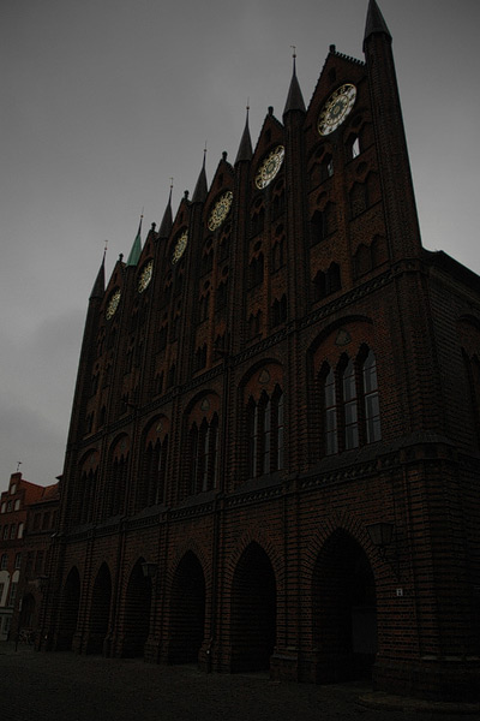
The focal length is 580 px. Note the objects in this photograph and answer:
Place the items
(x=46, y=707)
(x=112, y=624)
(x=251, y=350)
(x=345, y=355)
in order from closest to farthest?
(x=46, y=707)
(x=345, y=355)
(x=251, y=350)
(x=112, y=624)

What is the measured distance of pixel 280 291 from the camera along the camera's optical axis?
2312cm

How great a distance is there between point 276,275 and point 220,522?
9.95 metres

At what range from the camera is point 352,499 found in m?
16.2

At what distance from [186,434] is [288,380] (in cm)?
764

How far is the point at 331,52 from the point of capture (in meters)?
24.5

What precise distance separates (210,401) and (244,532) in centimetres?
670

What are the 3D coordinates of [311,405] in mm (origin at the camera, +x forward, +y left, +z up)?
(19141, -2363, -1489)

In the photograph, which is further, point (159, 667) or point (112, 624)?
point (112, 624)

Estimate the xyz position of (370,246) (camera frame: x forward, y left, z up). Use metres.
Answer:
(19.22, -4.33, 3.77)

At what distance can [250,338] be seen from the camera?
2386 cm

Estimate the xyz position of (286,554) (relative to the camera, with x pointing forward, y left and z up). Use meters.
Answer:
(17.75, -1.42, -5.95)

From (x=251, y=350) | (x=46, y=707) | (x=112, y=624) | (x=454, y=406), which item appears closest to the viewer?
(x=46, y=707)

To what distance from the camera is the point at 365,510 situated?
1566 cm

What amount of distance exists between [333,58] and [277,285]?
10024 millimetres

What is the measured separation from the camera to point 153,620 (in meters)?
23.7

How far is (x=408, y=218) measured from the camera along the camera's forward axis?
1784 cm

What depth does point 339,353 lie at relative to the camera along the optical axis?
746 inches

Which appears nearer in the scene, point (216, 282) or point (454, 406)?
point (454, 406)

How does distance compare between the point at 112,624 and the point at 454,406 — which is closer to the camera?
the point at 454,406

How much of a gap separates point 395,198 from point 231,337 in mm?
9138

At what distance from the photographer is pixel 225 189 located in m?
30.2

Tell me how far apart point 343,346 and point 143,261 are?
21.5 meters
